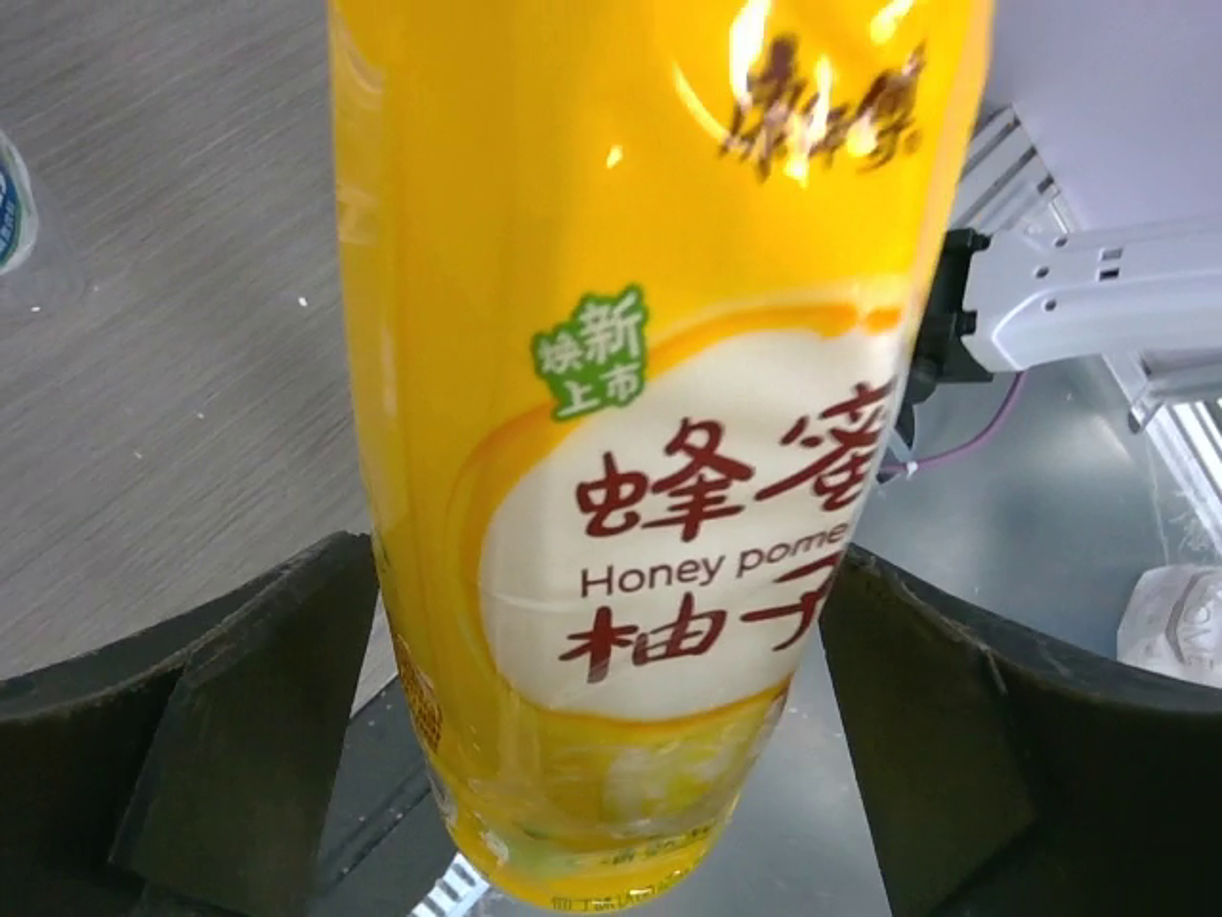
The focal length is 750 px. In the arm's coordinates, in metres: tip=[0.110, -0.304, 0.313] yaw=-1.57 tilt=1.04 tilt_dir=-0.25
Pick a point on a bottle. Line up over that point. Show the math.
Bottle: pixel (642, 228)
Spot straight below the gripper: (394, 551)
Gap right in the image ~ -0.037 m (measured in the arm's xy plane; from this camera angle, the point appears right of the landing spot)
Gap up in the image ~ 0.022 m
Image right, in the arm's axes = (cos(yaw), sin(yaw)) = (cos(-1.57), sin(-1.57)) = (0.001, -1.000)
Image up, in the arm's axes = (-sin(yaw), cos(yaw)) = (1.000, 0.001)
Move = gap right * image right + gap up * image up = -0.037 * (0.001, -1.000) + 0.022 * (1.000, 0.001) = (0.022, 0.037) m
Target = tip + move = (0.110, -0.304) + (0.022, 0.037) = (0.132, -0.267) m
Length of the move = sqrt(0.022**2 + 0.037**2) = 0.043 m
Lined up before moving (within 0.02 m)? 0.043 >= 0.02, so no
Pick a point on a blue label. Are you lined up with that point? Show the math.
Blue label: pixel (10, 201)
Spot straight below the gripper: (394, 551)
Gap right in the image ~ -0.154 m
Gap up in the image ~ 0.126 m
Image right, in the arm's axes = (cos(yaw), sin(yaw)) = (cos(-1.57), sin(-1.57)) = (0.001, -1.000)
Image up, in the arm's axes = (-sin(yaw), cos(yaw)) = (1.000, 0.001)
Move = gap right * image right + gap up * image up = -0.154 * (0.001, -1.000) + 0.126 * (1.000, 0.001) = (0.126, 0.154) m
Target = tip + move = (0.110, -0.304) + (0.126, 0.154) = (0.236, -0.150) m
Length of the move = sqrt(0.126**2 + 0.154**2) = 0.199 m
Lined up (within 0.02 m)? 0.199 >= 0.02, so no
